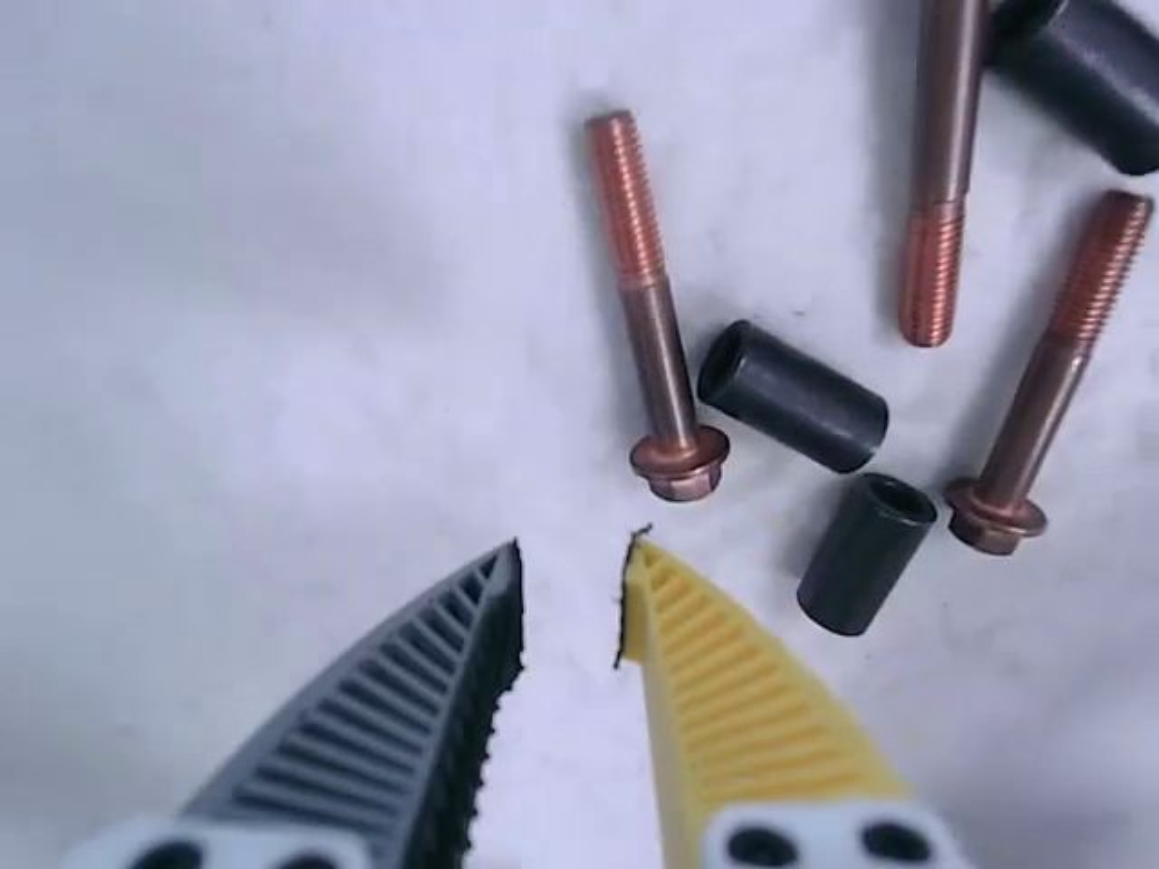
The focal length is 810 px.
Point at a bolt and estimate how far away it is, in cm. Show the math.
Pixel: (652, 308)
Edge pixels: (630, 115), (686, 500)
Apparent size = √((686 − 630)² + (500 − 115)²) = 389 px
Actual size ≈ 7.3 cm
Depth = focal length × actual size ÷ apparent size = 810 × 7.3 ÷ 389 = 15.2 cm
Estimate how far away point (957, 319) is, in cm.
16.2
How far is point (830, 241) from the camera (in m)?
0.15
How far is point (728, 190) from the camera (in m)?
0.15
